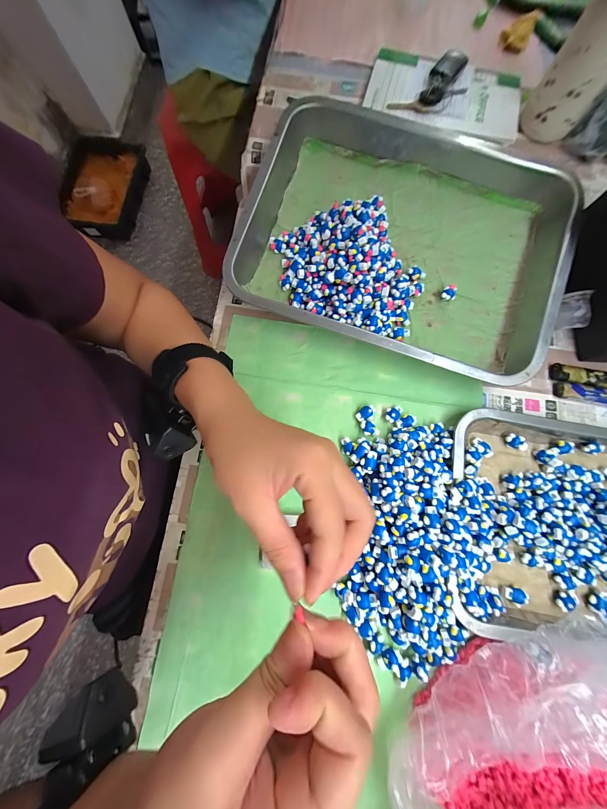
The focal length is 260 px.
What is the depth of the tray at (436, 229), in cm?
30.6
